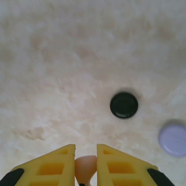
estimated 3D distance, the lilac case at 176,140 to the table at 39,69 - 29.9 centimeters
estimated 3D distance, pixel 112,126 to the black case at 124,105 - 4.6 centimeters
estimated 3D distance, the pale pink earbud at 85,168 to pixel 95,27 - 30.8 centimeters
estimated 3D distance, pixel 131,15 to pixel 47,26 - 19.8 centimeters
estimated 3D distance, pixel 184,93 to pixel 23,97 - 32.1 centimeters
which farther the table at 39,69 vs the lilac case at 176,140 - the table
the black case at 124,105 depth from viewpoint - 26.8 centimeters
